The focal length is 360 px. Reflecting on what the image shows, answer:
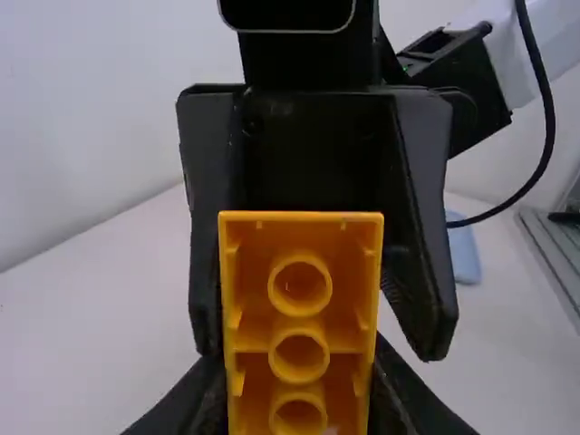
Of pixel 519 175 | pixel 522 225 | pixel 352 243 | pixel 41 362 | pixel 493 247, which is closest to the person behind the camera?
pixel 352 243

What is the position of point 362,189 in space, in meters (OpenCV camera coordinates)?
(0.023, -0.011, 0.129)

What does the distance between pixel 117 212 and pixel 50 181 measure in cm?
13.0

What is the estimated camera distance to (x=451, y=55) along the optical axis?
19.1cm

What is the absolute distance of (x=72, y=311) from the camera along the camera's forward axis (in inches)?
14.02

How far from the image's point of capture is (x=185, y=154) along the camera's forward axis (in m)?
0.10

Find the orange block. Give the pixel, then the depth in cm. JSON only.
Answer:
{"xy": [301, 327], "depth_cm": 7.1}

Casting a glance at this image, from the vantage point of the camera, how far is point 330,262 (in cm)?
7.5

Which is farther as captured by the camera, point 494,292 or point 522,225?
point 522,225

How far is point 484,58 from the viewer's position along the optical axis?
192mm

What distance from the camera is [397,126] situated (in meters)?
0.11

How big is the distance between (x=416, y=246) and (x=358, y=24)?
8.1cm

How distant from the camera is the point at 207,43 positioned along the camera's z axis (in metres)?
0.63

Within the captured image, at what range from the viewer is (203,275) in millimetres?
74

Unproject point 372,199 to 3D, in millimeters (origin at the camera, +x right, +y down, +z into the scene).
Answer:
(27, -8, 129)

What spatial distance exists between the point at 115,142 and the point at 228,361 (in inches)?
20.49

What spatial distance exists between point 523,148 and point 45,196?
0.95m

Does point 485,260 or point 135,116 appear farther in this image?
point 485,260
